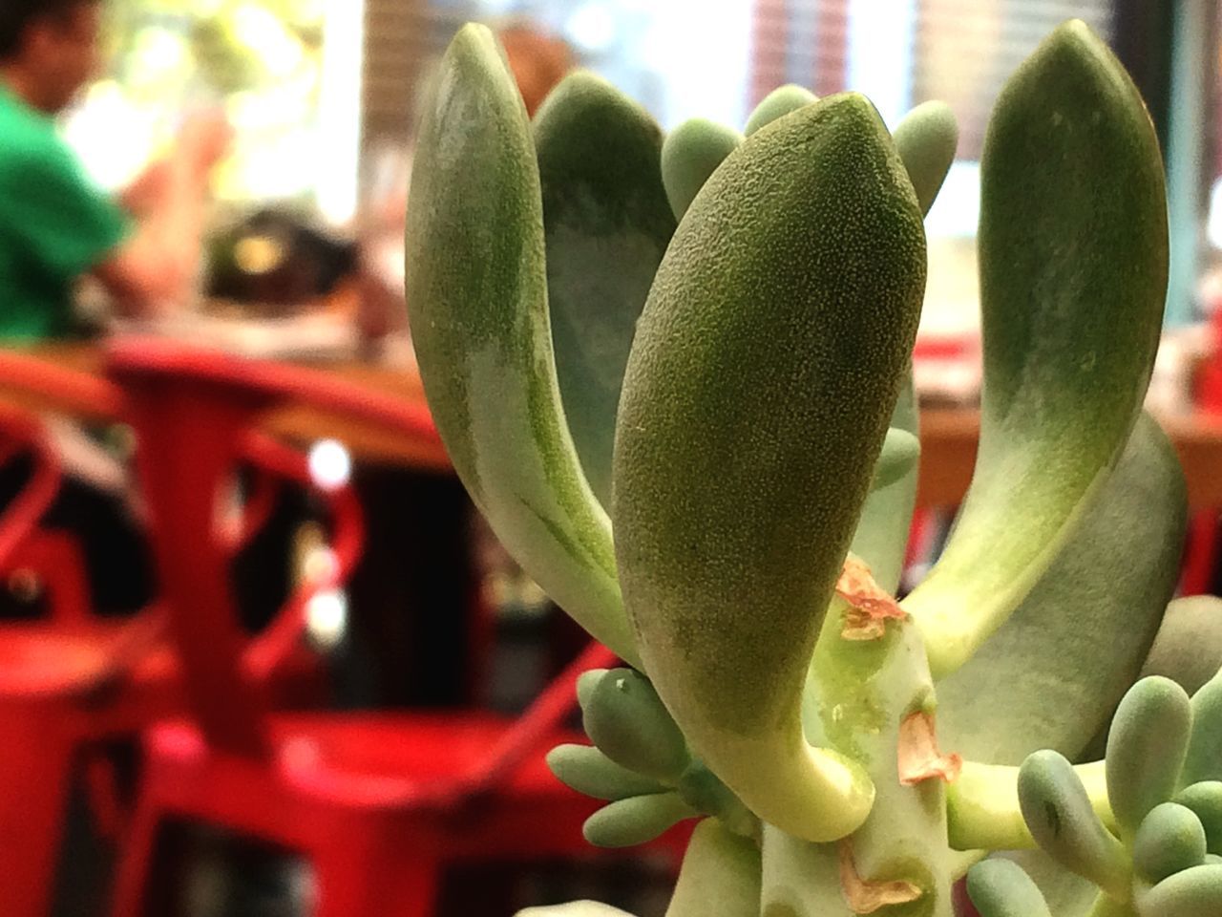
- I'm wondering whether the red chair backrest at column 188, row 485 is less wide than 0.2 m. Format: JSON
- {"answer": false}
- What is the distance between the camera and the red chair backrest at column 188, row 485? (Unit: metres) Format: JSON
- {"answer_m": 2.37}
